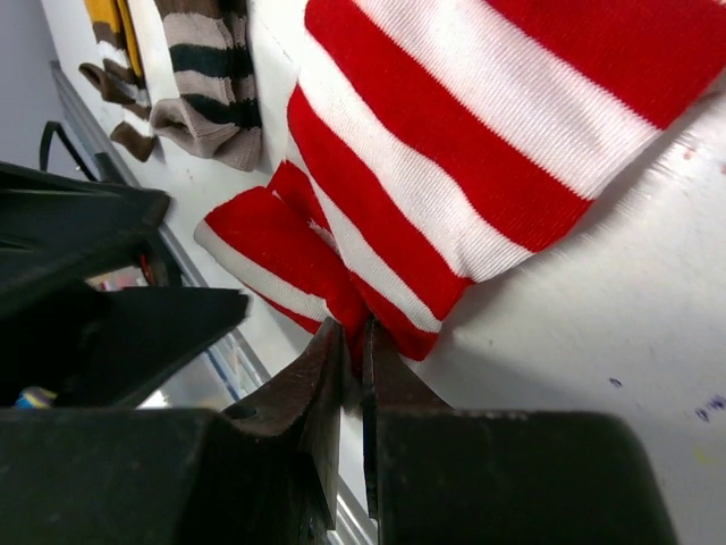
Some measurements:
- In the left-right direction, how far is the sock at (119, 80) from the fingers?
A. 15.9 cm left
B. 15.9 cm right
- A
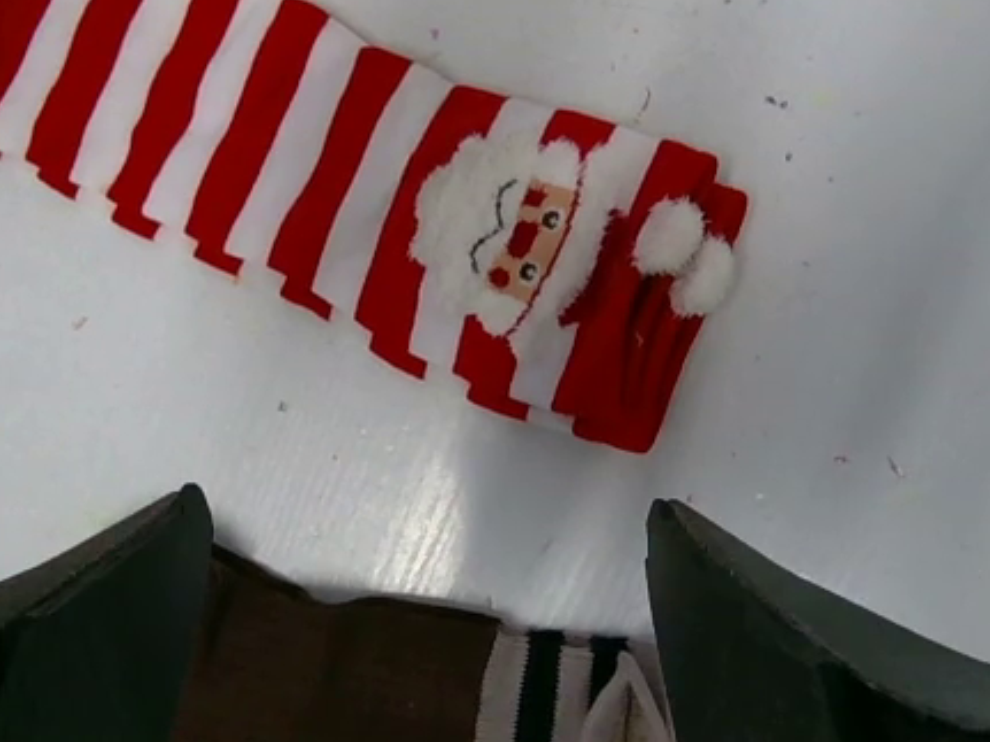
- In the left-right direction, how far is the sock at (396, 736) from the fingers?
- 1.3 cm left
